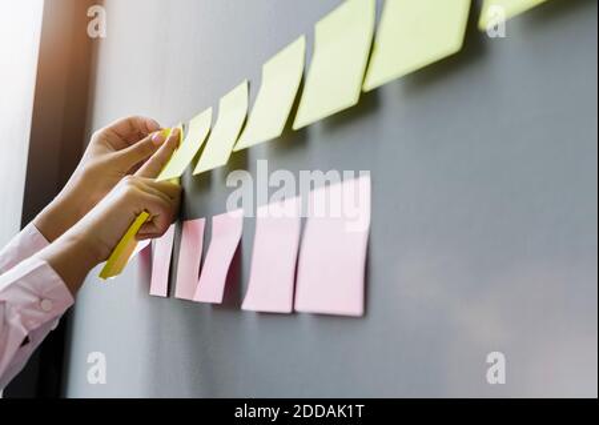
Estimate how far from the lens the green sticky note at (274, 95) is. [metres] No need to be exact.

~0.52 metres

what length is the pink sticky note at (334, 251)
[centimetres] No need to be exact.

~8 centimetres

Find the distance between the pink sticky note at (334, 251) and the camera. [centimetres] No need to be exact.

~45 centimetres

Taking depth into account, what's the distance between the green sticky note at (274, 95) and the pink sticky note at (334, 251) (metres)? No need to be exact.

~0.12 metres

